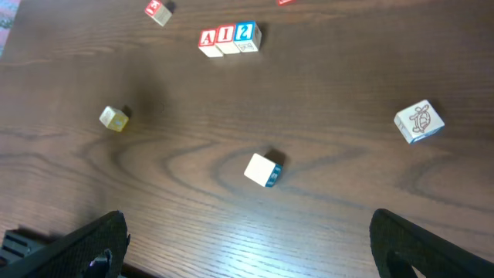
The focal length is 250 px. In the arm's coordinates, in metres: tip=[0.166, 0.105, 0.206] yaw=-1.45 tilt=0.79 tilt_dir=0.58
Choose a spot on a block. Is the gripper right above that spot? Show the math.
Block: at (419, 123)
Spot straight below the gripper: (323, 213)
Error right in the picture ≈ 0.101 m
Error up in the picture ≈ 0.087 m
Picture right, in the arm's axes = (cos(yaw), sin(yaw)) = (cos(-1.45), sin(-1.45)) = (0.121, -0.993)
Picture up, in the arm's axes = (-sin(yaw), cos(yaw)) = (0.993, 0.121)
Move = error right × picture right + error up × picture up = 0.101 × (0.121, -0.993) + 0.087 × (0.993, 0.121) = (0.099, -0.090) m
Goal = tip + move = (0.166, 0.105) + (0.099, -0.090) = (0.265, 0.015) m
Distance to move = √(0.099² + (-0.090)²) = 0.134 m
Lined up (within 0.02 m)? 0.134 ≥ 0.02, so no
